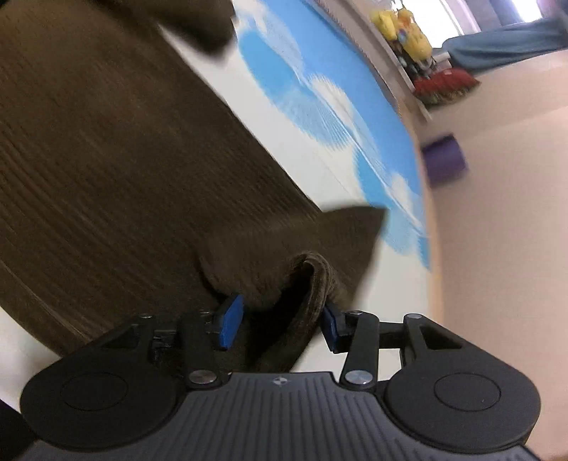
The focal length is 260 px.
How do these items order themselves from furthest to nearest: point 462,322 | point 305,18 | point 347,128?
point 462,322 > point 305,18 > point 347,128

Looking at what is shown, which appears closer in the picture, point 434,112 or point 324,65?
point 324,65

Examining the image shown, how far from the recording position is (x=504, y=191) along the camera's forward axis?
2.857 feet

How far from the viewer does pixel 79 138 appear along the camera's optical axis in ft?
0.41

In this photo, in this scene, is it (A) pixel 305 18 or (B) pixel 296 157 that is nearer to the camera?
(B) pixel 296 157

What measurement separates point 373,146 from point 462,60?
151.9 centimetres

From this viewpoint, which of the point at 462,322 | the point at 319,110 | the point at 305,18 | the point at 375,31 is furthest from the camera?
the point at 375,31

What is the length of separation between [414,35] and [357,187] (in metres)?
1.23

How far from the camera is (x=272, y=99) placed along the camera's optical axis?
0.959 ft

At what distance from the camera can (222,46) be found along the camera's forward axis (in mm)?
247

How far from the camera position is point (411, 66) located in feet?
3.53

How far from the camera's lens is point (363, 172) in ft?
1.43

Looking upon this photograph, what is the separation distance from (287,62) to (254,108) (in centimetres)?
17.5

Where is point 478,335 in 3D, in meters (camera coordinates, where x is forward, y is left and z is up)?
(0.689, -0.705, -0.346)

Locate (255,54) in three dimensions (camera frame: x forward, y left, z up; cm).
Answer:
(29.7, 3.0, 24.8)

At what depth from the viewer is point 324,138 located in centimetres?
36.1

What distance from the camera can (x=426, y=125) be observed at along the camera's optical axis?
3.952 ft

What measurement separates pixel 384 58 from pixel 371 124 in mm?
803

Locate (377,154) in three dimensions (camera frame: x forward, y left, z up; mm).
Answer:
(539, -220, 183)

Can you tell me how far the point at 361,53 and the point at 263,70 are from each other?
964 mm

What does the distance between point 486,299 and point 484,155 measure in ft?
2.60

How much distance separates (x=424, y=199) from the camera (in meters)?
0.72

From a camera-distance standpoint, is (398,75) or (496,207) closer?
(496,207)
